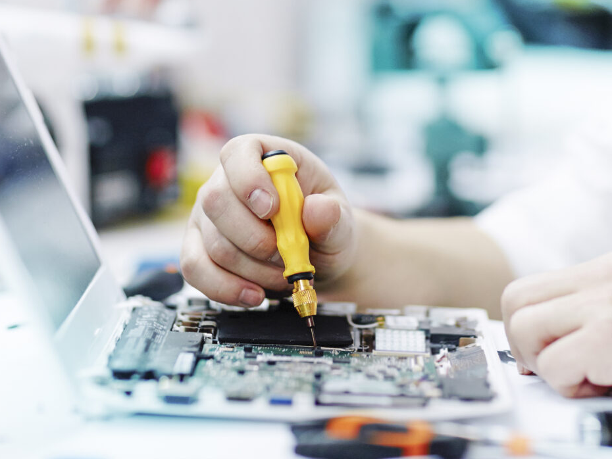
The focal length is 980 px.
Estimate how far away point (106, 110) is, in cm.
105.8
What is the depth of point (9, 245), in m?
0.46
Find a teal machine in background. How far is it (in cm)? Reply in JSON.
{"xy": [445, 56], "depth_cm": 150.6}
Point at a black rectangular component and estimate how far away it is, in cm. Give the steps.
Location: (281, 327)
Endpoints: (218, 323), (350, 333)
Size in the image = √((350 − 218)² + (333 − 323)²) = 132 px
True size ≈ 7.3 cm
Distance from the camera = focal length × true size ÷ size in the image = 980 × 7.3 ÷ 132 = 54.2 cm
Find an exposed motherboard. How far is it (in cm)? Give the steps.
Location: (297, 366)
Endpoints: (114, 350), (486, 360)
Size in the image = √((486 − 114)² + (360 − 350)²) = 372 px
True size ≈ 19.2 cm
Distance from the camera = focal length × true size ÷ size in the image = 980 × 19.2 ÷ 372 = 50.6 cm
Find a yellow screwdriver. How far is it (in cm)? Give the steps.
Location: (292, 235)
Endpoints: (278, 150), (314, 346)
Size in the image = √((314 − 278)² + (346 − 150)²) = 199 px
True size ≈ 11.1 cm
Distance from the camera = focal length × true size ÷ size in the image = 980 × 11.1 ÷ 199 = 54.7 cm
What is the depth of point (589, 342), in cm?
47.8
